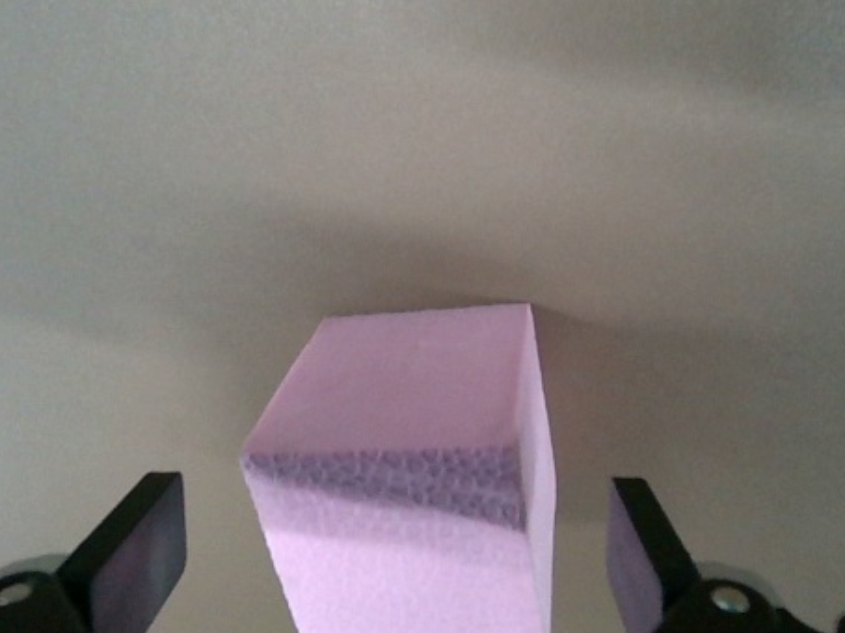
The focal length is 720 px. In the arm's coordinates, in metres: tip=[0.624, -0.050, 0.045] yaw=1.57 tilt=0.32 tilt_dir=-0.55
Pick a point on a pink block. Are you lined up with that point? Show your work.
Pink block: at (397, 455)
Going straight down, the gripper lands at: (397, 513)
Gap right in the image ≈ 0.005 m
Gap up in the image ≈ 0.028 m
Image right, in the arm's axes = (cos(yaw), sin(yaw)) = (cos(1.57), sin(1.57)) = (0.001, 1.000)
Image up, in the arm's axes = (-sin(yaw), cos(yaw)) = (-1.000, 0.001)
Move = gap right × image right + gap up × image up = 0.005 × (0.001, 1.000) + 0.028 × (-1.000, 0.001) = (-0.028, 0.005) m
Goal = tip + move = (0.624, -0.050) + (-0.028, 0.005) = (0.596, -0.045) m
Distance to move = √((-0.028)² + 0.005²) = 0.028 m
Lined up (within 0.02 m)? 0.028 ≥ 0.02, so no
